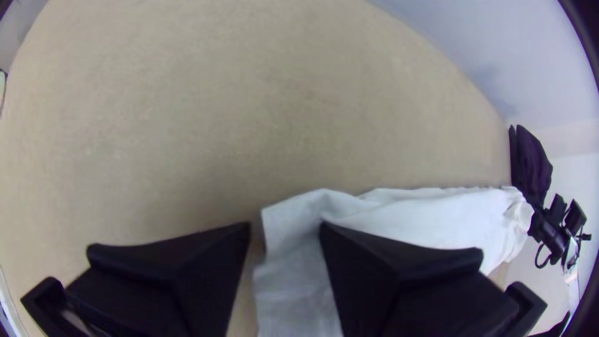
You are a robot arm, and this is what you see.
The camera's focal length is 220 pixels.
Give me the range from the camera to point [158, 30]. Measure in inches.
~4.2 in

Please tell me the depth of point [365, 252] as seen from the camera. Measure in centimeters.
~6.1 cm

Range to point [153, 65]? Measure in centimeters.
~10.6 cm

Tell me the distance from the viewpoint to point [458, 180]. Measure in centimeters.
~20.0 cm

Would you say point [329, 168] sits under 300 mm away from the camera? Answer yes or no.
Yes

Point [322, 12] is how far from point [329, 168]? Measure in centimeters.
~13.7 cm

